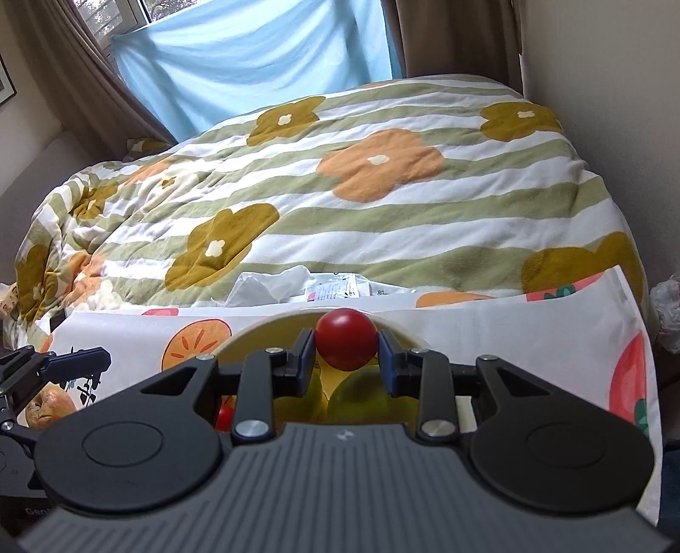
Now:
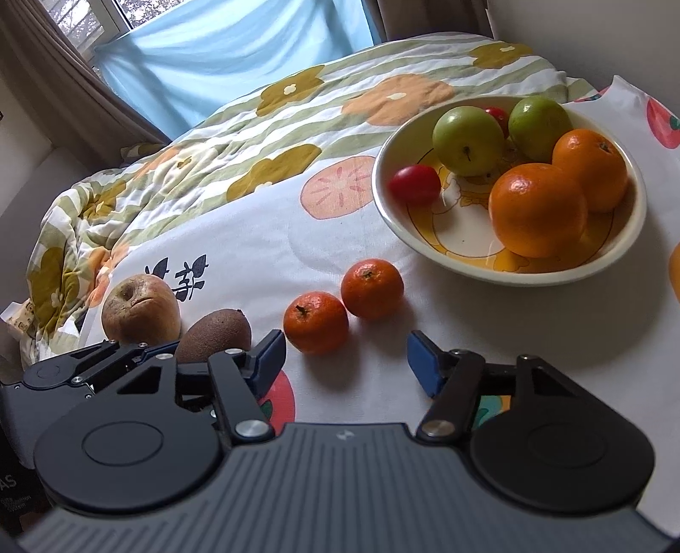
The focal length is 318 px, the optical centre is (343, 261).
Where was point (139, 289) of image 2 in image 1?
[44, 404]
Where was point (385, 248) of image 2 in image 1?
hidden
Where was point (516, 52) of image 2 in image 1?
[534, 121]
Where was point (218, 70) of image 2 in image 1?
[229, 78]
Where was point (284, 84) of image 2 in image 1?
[282, 111]
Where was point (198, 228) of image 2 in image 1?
[106, 332]
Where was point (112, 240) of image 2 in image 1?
[94, 246]
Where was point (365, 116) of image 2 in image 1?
[335, 182]
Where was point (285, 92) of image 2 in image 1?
[279, 122]
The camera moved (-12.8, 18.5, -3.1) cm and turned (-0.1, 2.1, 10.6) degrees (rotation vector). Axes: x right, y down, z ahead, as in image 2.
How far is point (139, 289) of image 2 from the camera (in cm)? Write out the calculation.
Match in image 1: (44, 404)
Lens distortion: too large to triangulate
Depth ~ 21.2 cm
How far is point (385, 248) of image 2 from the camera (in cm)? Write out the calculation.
Match in image 1: hidden, so can't triangulate
Depth ~ 22.5 cm
